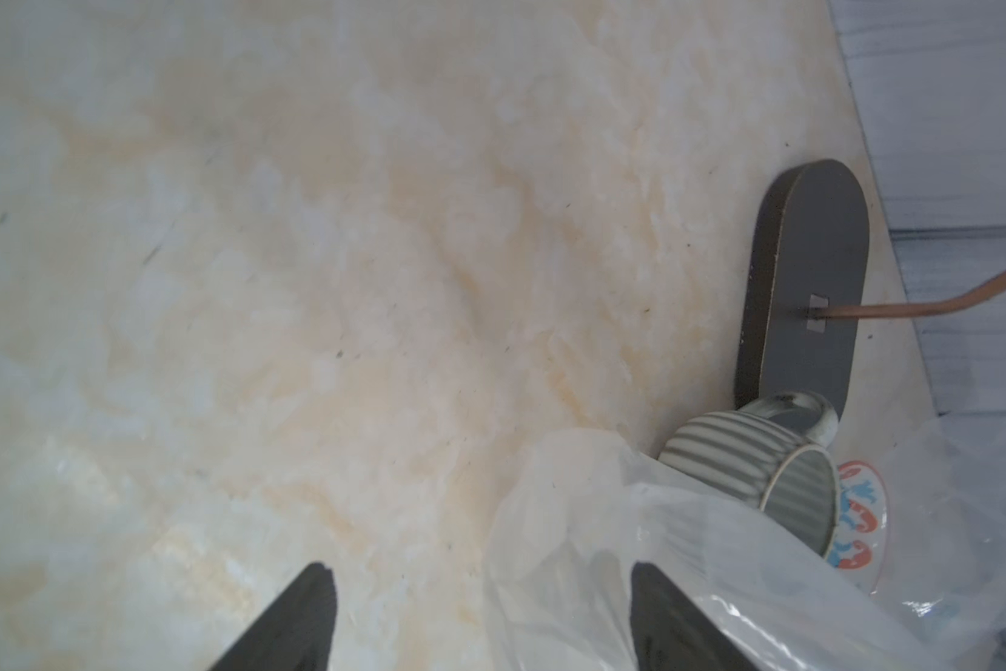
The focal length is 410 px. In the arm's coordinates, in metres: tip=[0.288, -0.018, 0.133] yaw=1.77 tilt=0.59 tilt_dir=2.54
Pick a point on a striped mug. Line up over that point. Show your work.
Striped mug: at (769, 465)
Where the gripper would land: (367, 440)
Error right in the image ≈ 0.193 m
Error up in the image ≈ -0.018 m
Image right, in the arm's axes = (cos(yaw), sin(yaw)) = (cos(1.77), sin(1.77)) = (-0.198, 0.980)
Image up, in the arm's axes = (-sin(yaw), cos(yaw)) = (-0.980, -0.198)
Move = error right * image right + error up * image up = 0.193 * (-0.198, 0.980) + (-0.018) * (-0.980, -0.198) = (-0.021, 0.193) m
Goal = tip + move = (0.288, -0.018) + (-0.021, 0.193) = (0.267, 0.175) m
Distance to move = sqrt((-0.021)^2 + 0.193^2) = 0.194 m
Already lined up (within 0.02 m)? 0.194 >= 0.02, so no
